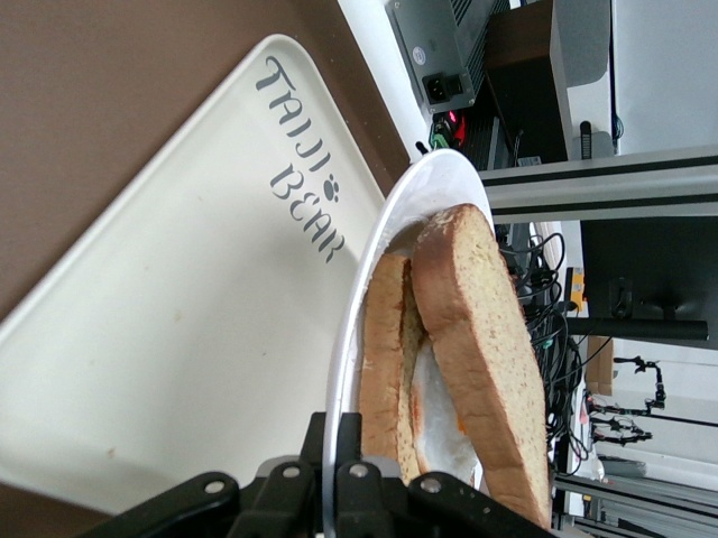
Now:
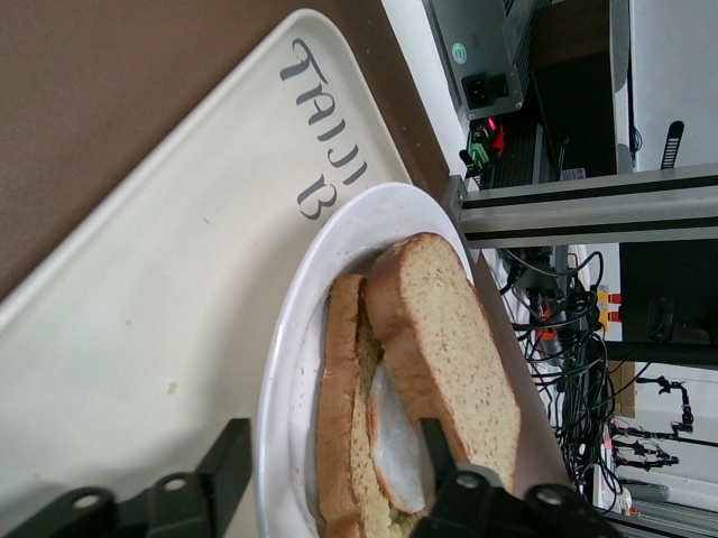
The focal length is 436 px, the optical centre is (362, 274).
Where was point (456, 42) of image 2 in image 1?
[415, 46]
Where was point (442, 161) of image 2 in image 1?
[403, 151]
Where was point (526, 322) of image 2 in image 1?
hidden
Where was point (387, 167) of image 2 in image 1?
[348, 157]
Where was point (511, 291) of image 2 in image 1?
hidden
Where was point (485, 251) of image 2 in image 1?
hidden
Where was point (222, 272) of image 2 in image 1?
[211, 238]
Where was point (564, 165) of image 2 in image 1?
[520, 154]
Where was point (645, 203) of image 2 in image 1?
[565, 188]
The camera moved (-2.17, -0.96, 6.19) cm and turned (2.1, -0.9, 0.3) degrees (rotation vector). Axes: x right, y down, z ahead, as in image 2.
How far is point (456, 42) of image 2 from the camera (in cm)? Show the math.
Same point in image 1: (415, 46)
Lens distortion: small
Without the rotation = (415, 46) rotated by (-2.1, 0.9, -0.3) degrees = (420, 65)
Shift in x = 420 - 456 = -36 px
Pixels from centre = 420 - 362 = 58 px
Depth = (focal length * move right - pixels from centre * move ahead) / shift = (436 * (-2.17) - 58 * 6.19) / (-36) = (-946.12 - 359.02) / (-36) = -1305.14 / (-36) = 36.3 cm
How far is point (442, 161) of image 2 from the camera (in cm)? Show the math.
Same point in image 1: (403, 151)
Lens distortion: small
Without the rotation = (403, 151) rotated by (-2.1, 0.9, -0.3) degrees = (409, 168)
Shift in x = 409 - 442 = -33 px
Pixels from centre = 409 - 362 = 47 px
Depth = (focal length * move right - pixels from centre * move ahead) / shift = (436 * (-2.17) - 47 * 6.19) / (-33) = (-946.12 - 290.93) / (-33) = -1237.05 / (-33) = 37.5 cm
